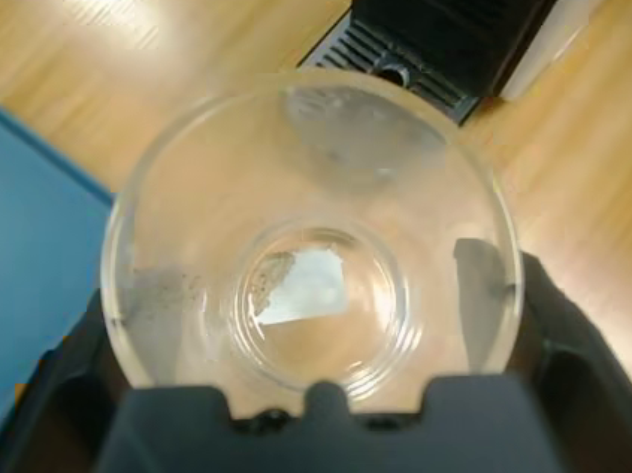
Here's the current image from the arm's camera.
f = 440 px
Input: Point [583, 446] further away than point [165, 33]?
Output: No.
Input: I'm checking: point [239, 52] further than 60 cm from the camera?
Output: No.
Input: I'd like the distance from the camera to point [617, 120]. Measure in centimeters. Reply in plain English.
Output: The camera is separated from point [617, 120] by 26.0 cm.
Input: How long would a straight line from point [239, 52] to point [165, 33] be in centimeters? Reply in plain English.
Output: The direct distance between point [239, 52] and point [165, 33] works out to 4.7 cm.
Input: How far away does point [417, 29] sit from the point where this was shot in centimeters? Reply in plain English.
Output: The scene depth at point [417, 29] is 23.1 cm.
